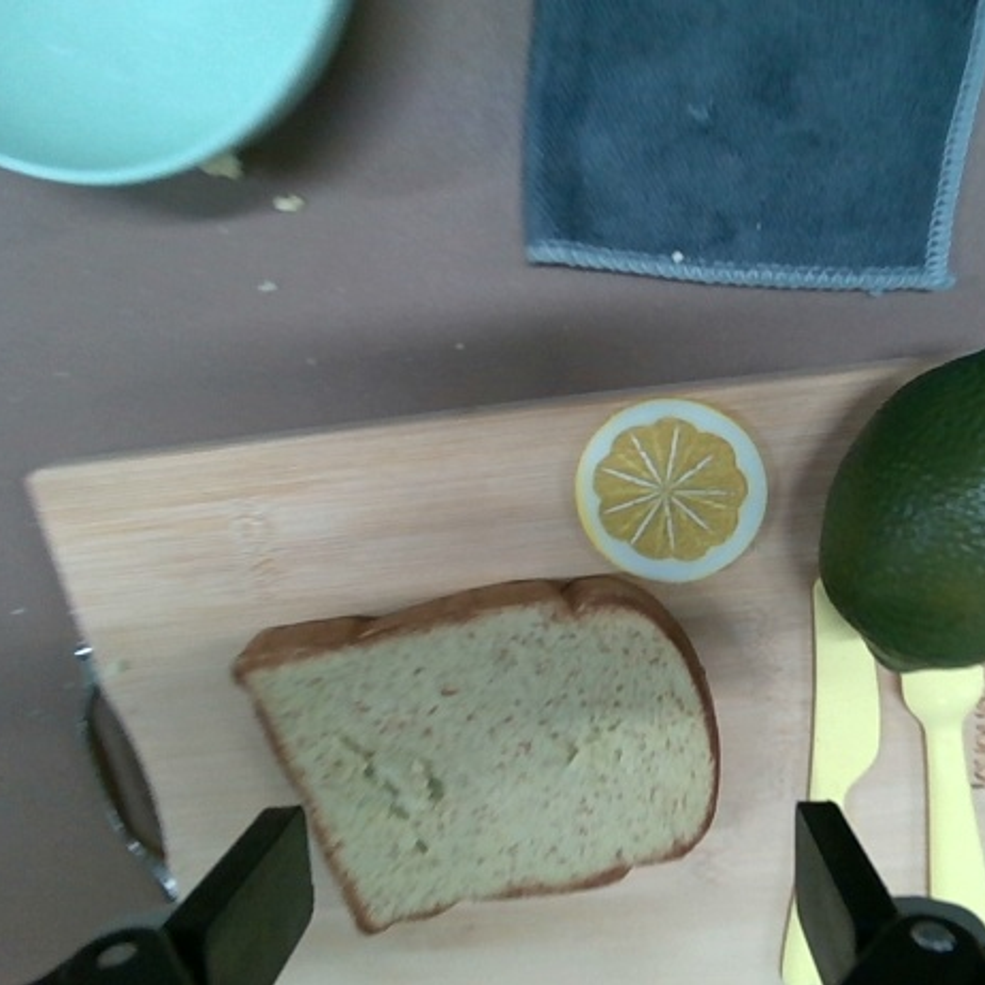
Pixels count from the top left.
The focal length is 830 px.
Q1. Check whether the end effector's approach axis comes within 4cm of the lemon slice. Answer yes or no.
A1. No

